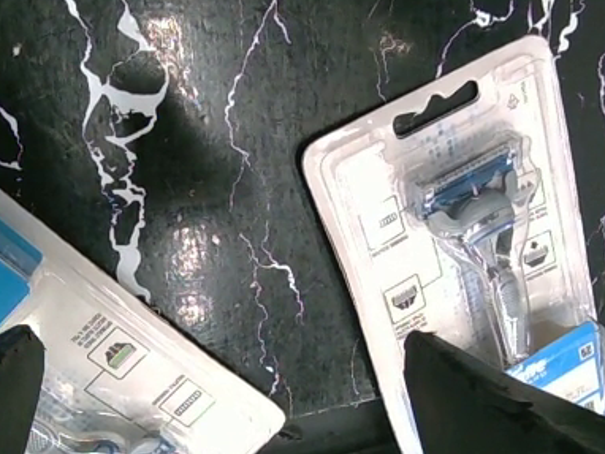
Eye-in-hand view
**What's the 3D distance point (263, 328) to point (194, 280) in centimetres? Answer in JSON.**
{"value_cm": 3.4}

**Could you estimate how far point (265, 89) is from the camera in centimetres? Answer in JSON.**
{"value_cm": 20.3}

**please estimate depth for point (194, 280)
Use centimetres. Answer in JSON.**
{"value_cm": 21.3}

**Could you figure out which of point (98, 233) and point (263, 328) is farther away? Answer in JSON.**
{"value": "point (263, 328)"}

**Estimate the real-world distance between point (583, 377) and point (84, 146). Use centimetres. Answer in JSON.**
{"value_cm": 22.5}

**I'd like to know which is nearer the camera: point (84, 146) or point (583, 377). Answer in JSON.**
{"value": "point (84, 146)"}

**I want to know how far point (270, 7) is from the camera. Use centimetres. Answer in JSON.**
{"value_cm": 19.6}

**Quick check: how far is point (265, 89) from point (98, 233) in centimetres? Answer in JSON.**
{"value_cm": 7.1}

